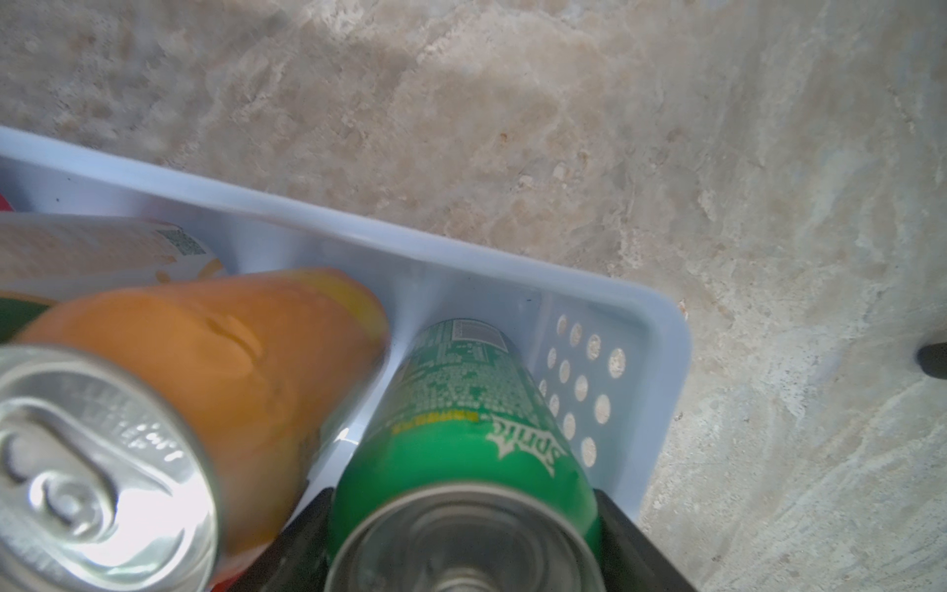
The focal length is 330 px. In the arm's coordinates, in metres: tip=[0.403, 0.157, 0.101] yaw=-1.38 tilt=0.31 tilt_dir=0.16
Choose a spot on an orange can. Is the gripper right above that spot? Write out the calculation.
Orange can: pixel (254, 350)
Going straight down, the gripper lands at: (459, 387)
Gap right in the picture ≈ -0.047 m
Gap up in the picture ≈ 0.045 m
Picture right, in the arm's axes = (cos(yaw), sin(yaw)) = (cos(-1.38), sin(-1.38)) = (0.190, -0.982)
Picture up, in the arm's axes = (-sin(yaw), cos(yaw)) = (0.982, 0.190)
Move = gap right × picture right + gap up × picture up = -0.047 × (0.190, -0.982) + 0.045 × (0.982, 0.190) = (0.035, 0.055) m
New position = tip + move = (0.403, 0.157) + (0.035, 0.055) = (0.438, 0.212) m
Distance to move = √(0.035² + 0.055²) = 0.065 m
Lined up (within 0.02 m)? 0.065 ≥ 0.02, so no
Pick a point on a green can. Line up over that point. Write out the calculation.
Green can: pixel (465, 506)
Going straight down, the gripper lands at: (459, 387)
Gap right in the picture ≈ 0.001 m
Gap up in the picture ≈ 0.021 m (measured in the arm's xy plane; from this camera angle, the point appears below the landing spot)
Picture right, in the arm's axes = (cos(yaw), sin(yaw)) = (cos(-1.38), sin(-1.38)) = (0.190, -0.982)
Picture up, in the arm's axes = (-sin(yaw), cos(yaw)) = (0.982, 0.190)
Move = gap right × picture right + gap up × picture up = 0.001 × (0.190, -0.982) + 0.021 × (0.982, 0.190) = (0.021, 0.003) m
New position = tip + move = (0.403, 0.157) + (0.021, 0.003) = (0.424, 0.160) m
Distance to move = √(0.021² + 0.003²) = 0.021 m
Lined up before the move (within 0.02 m)? 0.021 ≥ 0.02, so no
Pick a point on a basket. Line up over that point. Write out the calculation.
Basket: pixel (587, 352)
Going straight down, the gripper lands at: (459, 387)
Gap right in the picture ≈ 0.047 m
Gap up in the picture ≈ 0.033 m
Picture right, in the arm's axes = (cos(yaw), sin(yaw)) = (cos(-1.38), sin(-1.38)) = (0.190, -0.982)
Picture up, in the arm's axes = (-sin(yaw), cos(yaw)) = (0.982, 0.190)
Move = gap right × picture right + gap up × picture up = 0.047 × (0.190, -0.982) + 0.033 × (0.982, 0.190) = (0.041, -0.040) m
New position = tip + move = (0.403, 0.157) + (0.041, -0.040) = (0.444, 0.117) m
Distance to move = √(0.041² + (-0.040)²) = 0.057 m
Lined up before the move (within 0.02 m)? 0.057 ≥ 0.02, so no
